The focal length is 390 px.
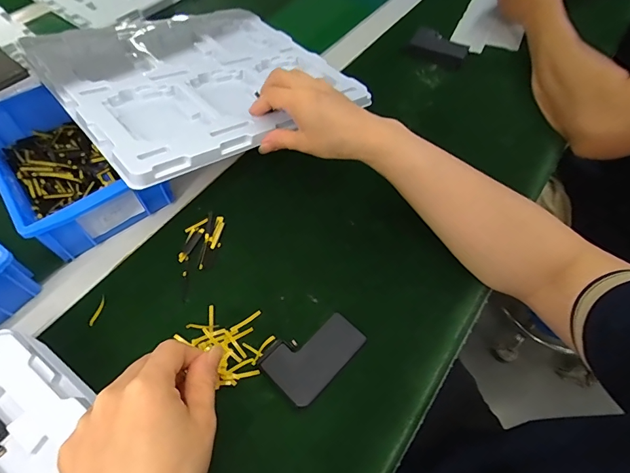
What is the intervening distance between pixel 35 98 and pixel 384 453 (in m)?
0.51

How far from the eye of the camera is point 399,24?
618 millimetres

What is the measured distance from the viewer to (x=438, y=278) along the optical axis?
0.37m

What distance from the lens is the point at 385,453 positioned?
291 millimetres

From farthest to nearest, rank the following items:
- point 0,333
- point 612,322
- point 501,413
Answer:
point 501,413 → point 0,333 → point 612,322

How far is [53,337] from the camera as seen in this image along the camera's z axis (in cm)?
33.8

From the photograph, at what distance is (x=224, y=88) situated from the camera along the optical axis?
0.47 m

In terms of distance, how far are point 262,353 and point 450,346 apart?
6.33 inches

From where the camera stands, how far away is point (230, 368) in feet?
1.06

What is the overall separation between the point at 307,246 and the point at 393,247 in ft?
0.28

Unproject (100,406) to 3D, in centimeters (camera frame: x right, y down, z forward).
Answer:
(-12.1, 9.6, 21.9)

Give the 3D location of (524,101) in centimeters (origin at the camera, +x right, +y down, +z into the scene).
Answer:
(29.1, -18.7, 53.8)

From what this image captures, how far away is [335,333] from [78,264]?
0.843ft

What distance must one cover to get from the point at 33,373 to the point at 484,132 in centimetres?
53.5

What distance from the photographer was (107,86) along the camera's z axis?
41.1cm

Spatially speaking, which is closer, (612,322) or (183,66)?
(612,322)

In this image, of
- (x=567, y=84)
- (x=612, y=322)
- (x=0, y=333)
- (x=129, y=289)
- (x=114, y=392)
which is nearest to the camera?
(x=114, y=392)

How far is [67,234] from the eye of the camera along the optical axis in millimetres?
354

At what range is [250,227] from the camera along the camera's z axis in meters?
0.41

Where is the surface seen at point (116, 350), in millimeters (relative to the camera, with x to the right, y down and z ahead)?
(-168, 97, 328)

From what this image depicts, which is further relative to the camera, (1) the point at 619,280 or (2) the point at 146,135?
(2) the point at 146,135

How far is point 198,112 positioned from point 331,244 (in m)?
0.20
